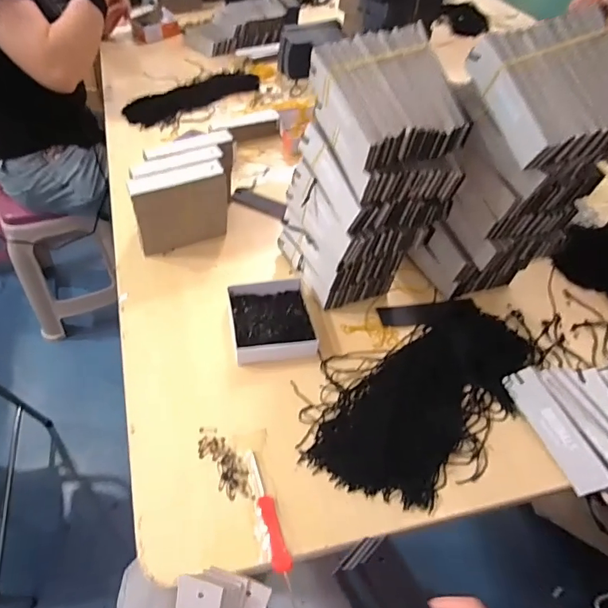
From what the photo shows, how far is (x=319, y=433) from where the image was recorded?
44.9 centimetres

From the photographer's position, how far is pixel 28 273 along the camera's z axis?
115.7 centimetres

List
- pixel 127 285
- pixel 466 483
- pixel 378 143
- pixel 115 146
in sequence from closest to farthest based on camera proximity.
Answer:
pixel 378 143 < pixel 466 483 < pixel 127 285 < pixel 115 146

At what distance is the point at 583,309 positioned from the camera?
1.942ft

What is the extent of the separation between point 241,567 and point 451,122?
1.374 feet

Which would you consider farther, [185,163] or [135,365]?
[185,163]

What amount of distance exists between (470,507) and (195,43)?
3.806ft

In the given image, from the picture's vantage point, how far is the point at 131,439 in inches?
16.81

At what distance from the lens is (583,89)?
428mm

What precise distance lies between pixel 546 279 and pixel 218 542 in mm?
521

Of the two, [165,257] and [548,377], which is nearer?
[548,377]

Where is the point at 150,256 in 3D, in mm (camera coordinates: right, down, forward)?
(-224, -67, 604)

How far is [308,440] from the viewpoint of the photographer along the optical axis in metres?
0.444

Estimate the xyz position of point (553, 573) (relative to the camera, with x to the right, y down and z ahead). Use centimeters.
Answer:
(53.5, 59.9, 101.8)

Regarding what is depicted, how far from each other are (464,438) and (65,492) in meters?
1.036

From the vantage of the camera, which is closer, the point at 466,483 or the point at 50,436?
the point at 466,483

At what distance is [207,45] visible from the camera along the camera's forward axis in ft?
3.594

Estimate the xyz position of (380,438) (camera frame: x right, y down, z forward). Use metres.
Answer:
(0.071, 0.136, 0.443)

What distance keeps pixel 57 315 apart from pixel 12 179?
45.6 cm

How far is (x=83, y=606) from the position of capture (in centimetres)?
94.8

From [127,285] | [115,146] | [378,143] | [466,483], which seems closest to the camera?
[378,143]

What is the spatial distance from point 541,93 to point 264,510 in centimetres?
44.4

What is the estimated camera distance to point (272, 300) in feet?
1.823
